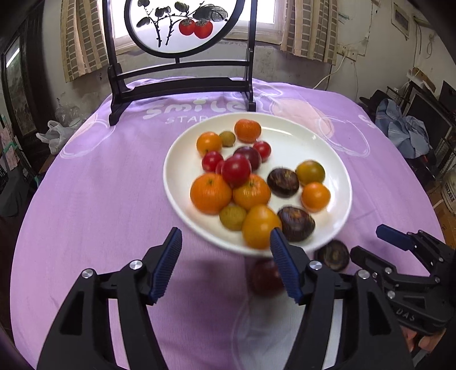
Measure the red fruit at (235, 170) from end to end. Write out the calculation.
Real size ≈ 3.2 cm
Edges: (224, 180), (247, 160)
Size in the image = √((247 - 224)² + (180 - 160)²) = 30 px
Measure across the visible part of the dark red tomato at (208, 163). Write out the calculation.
Real size ≈ 2.9 cm
Edges: (204, 170), (217, 152)
Size in the image = √((217 - 204)² + (170 - 152)²) = 22 px
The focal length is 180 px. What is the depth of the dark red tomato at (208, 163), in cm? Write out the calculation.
Depth = focal length × real size / size in the image = 180 × 2.9 / 22 = 23.7 cm
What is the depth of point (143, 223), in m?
0.19
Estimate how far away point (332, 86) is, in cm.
86.2
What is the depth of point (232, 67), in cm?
84.3
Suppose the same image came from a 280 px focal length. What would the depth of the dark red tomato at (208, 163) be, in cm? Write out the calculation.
Depth = focal length × real size / size in the image = 280 × 2.9 / 22 = 36.9 cm
